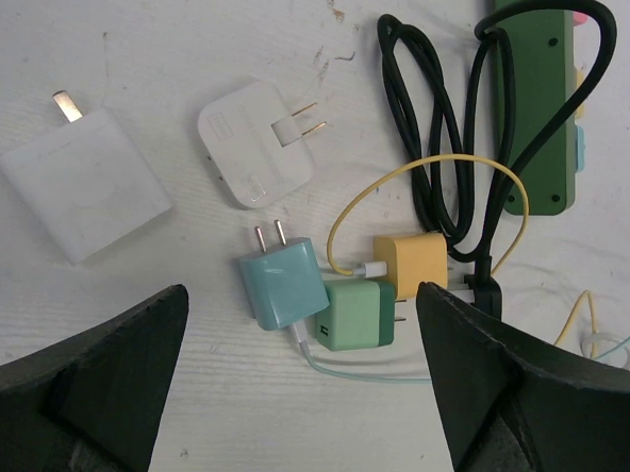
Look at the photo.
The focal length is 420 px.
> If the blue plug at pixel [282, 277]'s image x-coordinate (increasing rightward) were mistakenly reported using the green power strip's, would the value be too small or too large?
Too large.
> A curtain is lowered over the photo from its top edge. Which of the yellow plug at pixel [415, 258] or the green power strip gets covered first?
The green power strip.
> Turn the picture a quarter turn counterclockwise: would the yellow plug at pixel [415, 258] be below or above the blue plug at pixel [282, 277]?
Above.
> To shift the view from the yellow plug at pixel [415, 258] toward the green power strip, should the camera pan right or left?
Right.
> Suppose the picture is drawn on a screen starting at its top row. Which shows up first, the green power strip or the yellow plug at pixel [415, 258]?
The green power strip.
